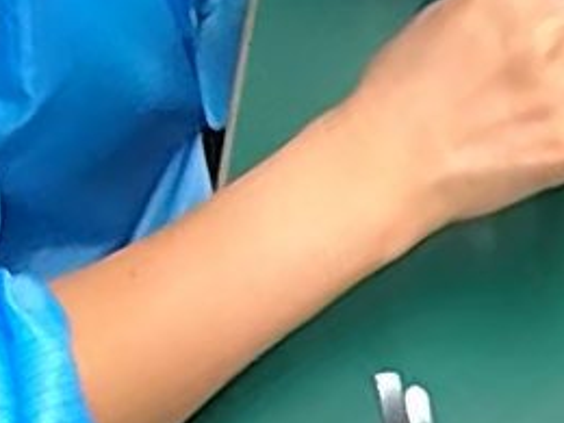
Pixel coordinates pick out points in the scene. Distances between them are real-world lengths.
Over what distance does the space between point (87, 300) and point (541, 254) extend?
0.593ft

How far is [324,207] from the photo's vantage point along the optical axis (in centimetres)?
43.0

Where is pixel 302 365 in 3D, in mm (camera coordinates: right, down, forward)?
(7, 55, 463)

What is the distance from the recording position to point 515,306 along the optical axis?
0.489 meters

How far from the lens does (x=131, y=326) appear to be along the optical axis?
417 millimetres

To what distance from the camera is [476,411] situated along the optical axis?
0.465m

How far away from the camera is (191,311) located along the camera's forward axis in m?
0.423

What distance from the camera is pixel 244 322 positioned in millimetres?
430

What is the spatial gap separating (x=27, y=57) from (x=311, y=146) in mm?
99

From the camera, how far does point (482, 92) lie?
0.421 metres

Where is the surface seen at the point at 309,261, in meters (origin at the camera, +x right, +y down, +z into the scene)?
(0.009, 0.017, 0.432)

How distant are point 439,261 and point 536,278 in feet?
0.126

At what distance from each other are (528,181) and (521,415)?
3.66 inches

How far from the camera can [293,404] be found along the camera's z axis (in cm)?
45.6

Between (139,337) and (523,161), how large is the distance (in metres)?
0.136

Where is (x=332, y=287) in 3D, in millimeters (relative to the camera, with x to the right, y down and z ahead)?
(17, 26, 437)

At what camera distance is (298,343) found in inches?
18.37
